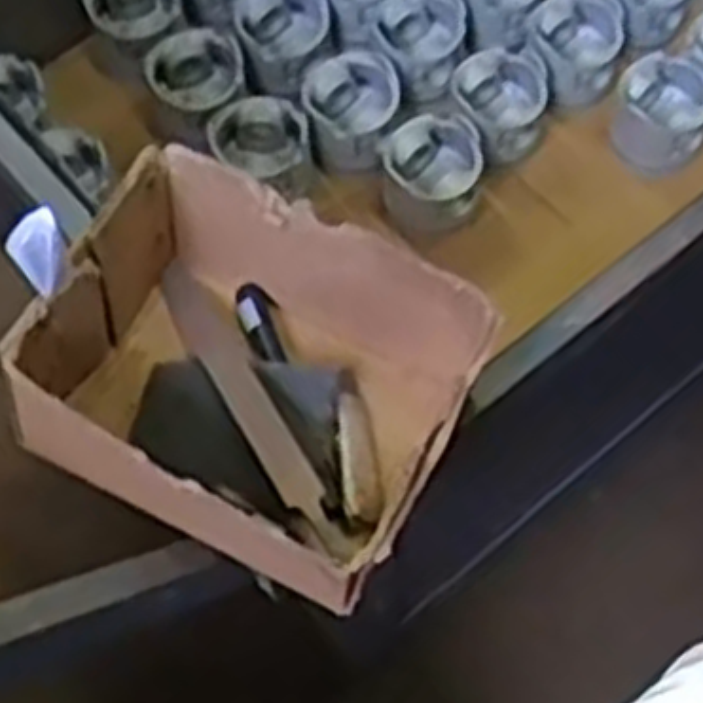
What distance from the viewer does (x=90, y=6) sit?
4.317 ft

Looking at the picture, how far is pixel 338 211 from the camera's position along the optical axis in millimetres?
1297

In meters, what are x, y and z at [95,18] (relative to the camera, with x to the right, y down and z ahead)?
(-0.245, -0.319, 1.315)

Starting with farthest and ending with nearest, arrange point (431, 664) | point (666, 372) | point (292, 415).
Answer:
point (666, 372) → point (431, 664) → point (292, 415)

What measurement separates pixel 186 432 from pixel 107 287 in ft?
0.27

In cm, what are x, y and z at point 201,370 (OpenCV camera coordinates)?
(-7.7, 1.0, 69.3)

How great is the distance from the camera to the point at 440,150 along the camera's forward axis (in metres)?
1.26

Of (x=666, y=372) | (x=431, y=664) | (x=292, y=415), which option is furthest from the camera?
(x=666, y=372)

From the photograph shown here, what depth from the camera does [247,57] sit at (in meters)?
1.29

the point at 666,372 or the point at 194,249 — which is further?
the point at 666,372

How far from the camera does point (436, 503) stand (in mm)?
1173

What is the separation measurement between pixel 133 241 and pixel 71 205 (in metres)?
0.08

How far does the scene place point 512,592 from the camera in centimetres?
128.6

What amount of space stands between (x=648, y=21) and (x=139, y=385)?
790 mm

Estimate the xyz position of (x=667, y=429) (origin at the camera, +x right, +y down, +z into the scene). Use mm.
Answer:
(330, 81, 1381)

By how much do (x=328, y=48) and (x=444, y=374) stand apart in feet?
2.21

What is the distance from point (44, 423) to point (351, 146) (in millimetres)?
678

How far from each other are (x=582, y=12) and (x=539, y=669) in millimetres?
638

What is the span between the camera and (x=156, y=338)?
0.72 m

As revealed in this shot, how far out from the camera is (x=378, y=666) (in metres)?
1.24

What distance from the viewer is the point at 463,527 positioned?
1198mm

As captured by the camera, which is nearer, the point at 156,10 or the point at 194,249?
the point at 194,249
